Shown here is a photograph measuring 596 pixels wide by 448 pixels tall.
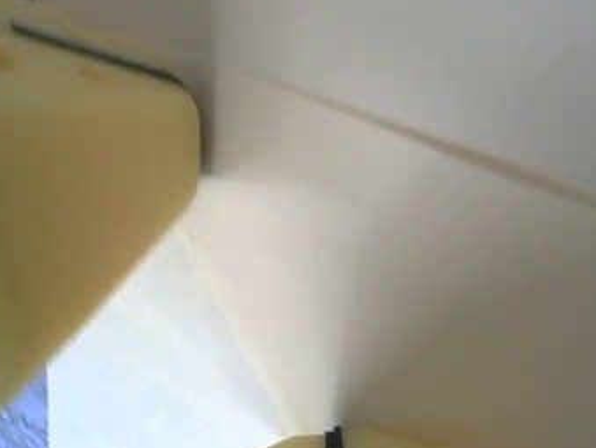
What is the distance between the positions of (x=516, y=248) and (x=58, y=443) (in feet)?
0.335

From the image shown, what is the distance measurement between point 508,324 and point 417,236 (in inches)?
0.56

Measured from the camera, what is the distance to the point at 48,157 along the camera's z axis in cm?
6.3

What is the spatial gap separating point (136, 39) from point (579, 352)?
2.62 inches

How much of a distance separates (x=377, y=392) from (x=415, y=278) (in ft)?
0.060

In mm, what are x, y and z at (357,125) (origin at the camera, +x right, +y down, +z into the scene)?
(7, -11, 78)

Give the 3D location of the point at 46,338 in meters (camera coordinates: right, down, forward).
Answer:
(-0.026, 0.012, 0.071)

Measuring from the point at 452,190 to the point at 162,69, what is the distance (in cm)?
4.1

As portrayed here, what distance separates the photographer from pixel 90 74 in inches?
2.90

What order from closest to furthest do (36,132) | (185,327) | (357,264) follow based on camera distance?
(36,132), (357,264), (185,327)

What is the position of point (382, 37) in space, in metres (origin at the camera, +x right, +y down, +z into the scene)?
(0.009, -0.020, 0.073)

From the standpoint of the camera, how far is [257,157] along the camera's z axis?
0.087 metres

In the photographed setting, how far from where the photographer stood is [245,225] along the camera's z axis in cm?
9.2

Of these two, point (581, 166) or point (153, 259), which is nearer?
point (581, 166)

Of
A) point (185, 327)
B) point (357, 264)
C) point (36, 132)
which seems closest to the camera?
point (36, 132)

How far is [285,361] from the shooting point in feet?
0.316

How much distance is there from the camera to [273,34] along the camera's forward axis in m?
0.080

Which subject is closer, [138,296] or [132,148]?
[132,148]

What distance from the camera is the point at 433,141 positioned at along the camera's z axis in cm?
7.4

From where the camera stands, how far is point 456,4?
0.067 m

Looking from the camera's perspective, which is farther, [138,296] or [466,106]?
[138,296]

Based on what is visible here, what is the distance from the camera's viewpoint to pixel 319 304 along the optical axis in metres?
0.090
